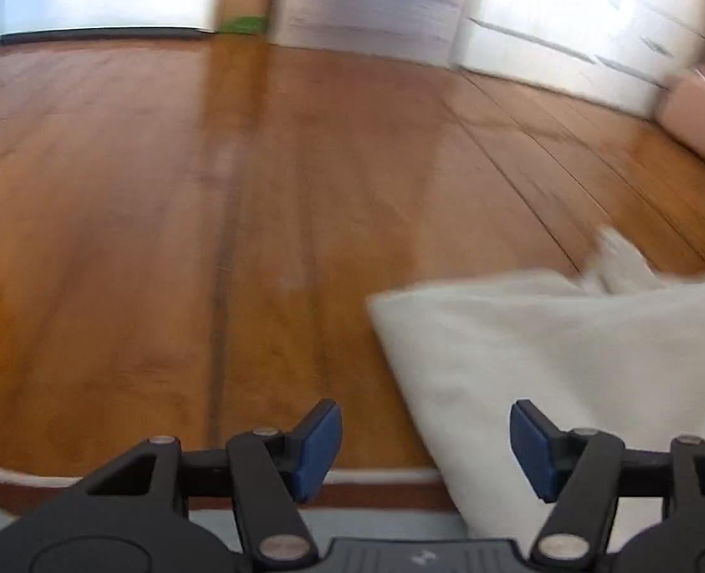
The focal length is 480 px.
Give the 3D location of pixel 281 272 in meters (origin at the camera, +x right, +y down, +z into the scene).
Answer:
(-0.057, -0.011, 0.376)

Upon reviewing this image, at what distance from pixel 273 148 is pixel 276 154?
16mm

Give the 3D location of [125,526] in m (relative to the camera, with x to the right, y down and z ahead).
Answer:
(-0.038, 0.037, 0.063)

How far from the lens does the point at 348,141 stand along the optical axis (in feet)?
1.946

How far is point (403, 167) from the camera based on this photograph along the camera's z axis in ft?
1.810

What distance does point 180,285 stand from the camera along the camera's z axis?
0.349 metres

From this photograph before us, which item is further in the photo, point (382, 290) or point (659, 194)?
point (659, 194)

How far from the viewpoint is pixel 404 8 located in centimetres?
95.2

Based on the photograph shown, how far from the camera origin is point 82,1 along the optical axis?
920 millimetres

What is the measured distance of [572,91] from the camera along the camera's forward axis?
1116 millimetres

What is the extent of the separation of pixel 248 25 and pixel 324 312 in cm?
96.6

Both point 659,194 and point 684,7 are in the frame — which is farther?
point 684,7

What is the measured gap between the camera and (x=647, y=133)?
1.012m

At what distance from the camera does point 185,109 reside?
0.620 m

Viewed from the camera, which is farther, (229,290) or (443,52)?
(443,52)

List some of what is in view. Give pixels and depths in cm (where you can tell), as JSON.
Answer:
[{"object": "white fleece", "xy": [639, 364]}, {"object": "wood floor", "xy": [160, 224], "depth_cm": 40.6}]

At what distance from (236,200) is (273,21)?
2.517 ft

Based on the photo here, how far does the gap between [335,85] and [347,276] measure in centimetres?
52.8
